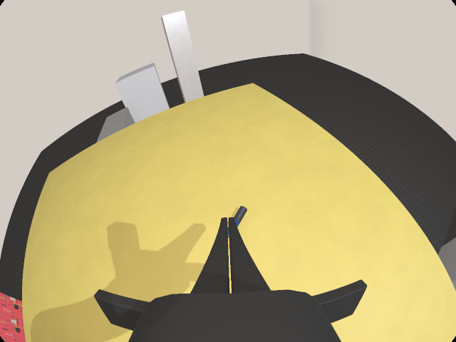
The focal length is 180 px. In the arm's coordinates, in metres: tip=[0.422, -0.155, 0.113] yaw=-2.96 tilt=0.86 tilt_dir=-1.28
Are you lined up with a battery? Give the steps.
Battery: at (239, 216)
Where the gripper would land if lowered vertically: (234, 240)
Offset right in the picture ≈ 0.009 m
Offset up in the picture ≈ 0.028 m
Picture right, in the arm's axes = (cos(yaw), sin(yaw)) = (cos(-2.96), sin(-2.96)) = (-0.984, -0.181)
Picture up, in the arm's axes = (-sin(yaw), cos(yaw)) = (0.181, -0.984)
Move = offset right × picture right + offset up × picture up = 0.009 × (-0.984, -0.181) + 0.028 × (0.181, -0.984) = (-0.004, -0.029) m
Goal = tip + move = (0.422, -0.155) + (-0.004, -0.029) = (0.418, -0.184) m
Distance to move = √((-0.004)² + (-0.029)²) = 0.029 m
Lined up (within 0.02 m)? 0.029 ≥ 0.02, so no
